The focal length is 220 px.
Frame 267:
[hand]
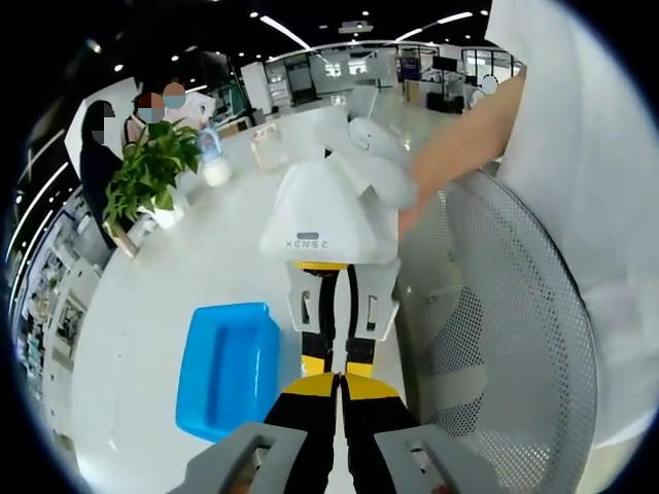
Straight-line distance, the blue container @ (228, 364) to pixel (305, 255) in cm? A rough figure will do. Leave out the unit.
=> 25
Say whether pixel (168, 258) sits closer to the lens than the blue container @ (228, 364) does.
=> nope
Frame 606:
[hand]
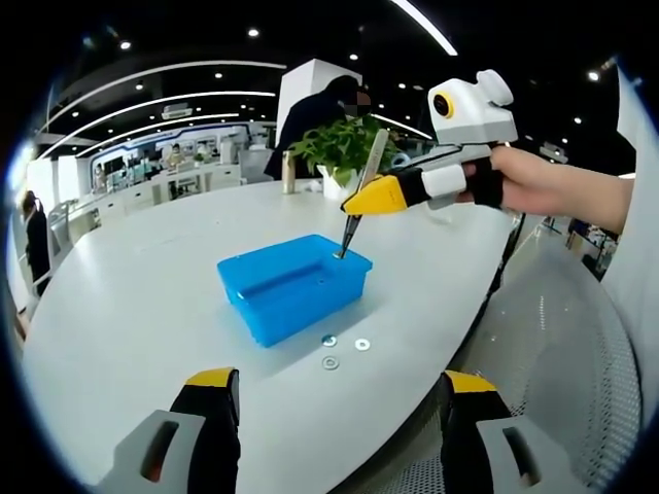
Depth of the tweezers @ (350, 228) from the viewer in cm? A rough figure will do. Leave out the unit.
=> 19
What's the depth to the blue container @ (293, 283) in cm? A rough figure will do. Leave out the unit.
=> 31
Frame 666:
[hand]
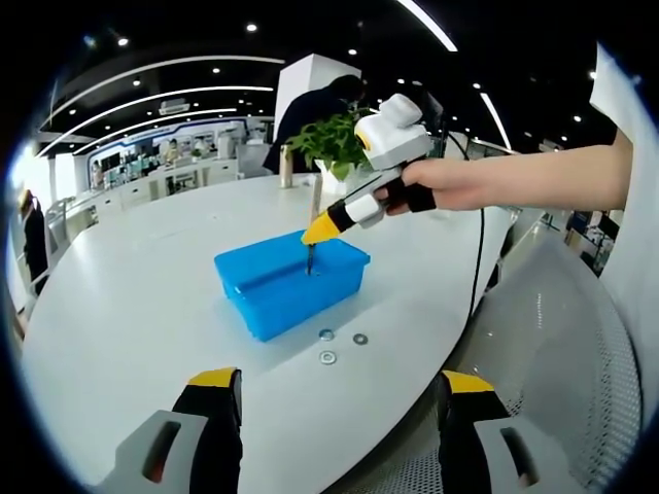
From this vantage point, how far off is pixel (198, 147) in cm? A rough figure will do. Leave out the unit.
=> 346
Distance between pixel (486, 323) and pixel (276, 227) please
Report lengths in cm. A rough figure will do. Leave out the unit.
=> 45
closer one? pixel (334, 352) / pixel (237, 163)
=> pixel (334, 352)
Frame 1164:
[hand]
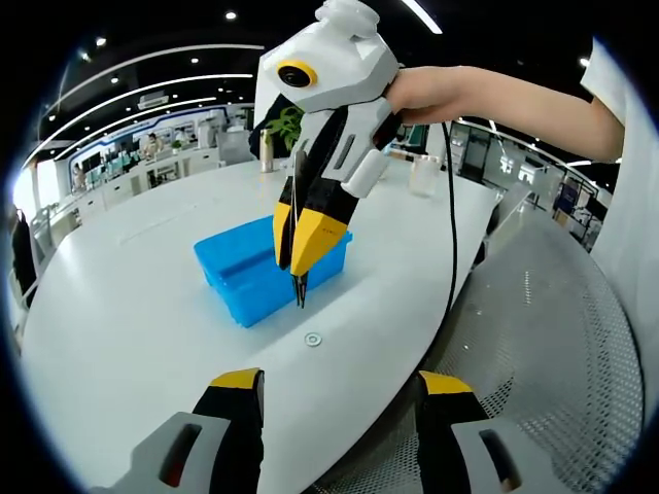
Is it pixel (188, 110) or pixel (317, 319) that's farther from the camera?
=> pixel (188, 110)
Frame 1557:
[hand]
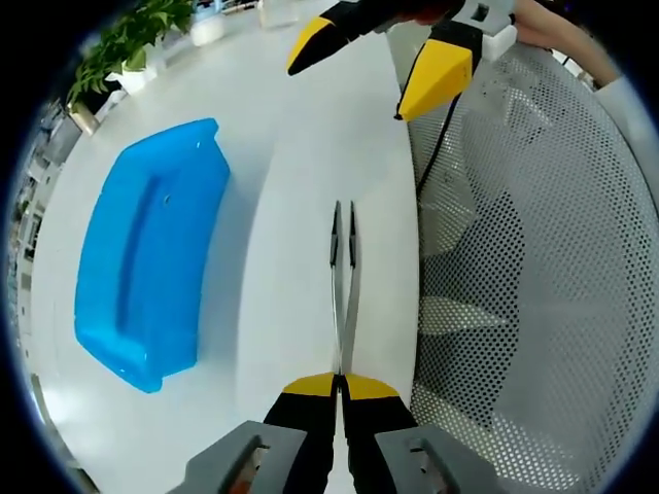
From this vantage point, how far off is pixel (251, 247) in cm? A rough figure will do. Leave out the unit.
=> 14
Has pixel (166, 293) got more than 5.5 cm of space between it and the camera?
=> yep
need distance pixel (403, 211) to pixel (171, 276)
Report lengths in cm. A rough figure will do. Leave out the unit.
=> 16
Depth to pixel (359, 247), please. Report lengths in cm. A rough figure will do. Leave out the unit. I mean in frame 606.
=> 45
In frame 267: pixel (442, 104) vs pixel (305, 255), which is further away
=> pixel (442, 104)
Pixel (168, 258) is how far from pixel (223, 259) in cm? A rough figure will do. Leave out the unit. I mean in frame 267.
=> 22
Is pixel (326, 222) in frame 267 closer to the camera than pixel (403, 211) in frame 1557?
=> yep
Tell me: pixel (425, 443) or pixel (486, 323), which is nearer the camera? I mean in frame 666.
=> pixel (425, 443)
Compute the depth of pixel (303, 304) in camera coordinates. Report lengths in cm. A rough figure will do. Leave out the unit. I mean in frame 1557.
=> 14
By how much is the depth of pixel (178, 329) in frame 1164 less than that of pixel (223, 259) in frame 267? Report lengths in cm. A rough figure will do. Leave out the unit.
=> 20
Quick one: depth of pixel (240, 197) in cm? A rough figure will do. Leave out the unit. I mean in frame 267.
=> 53
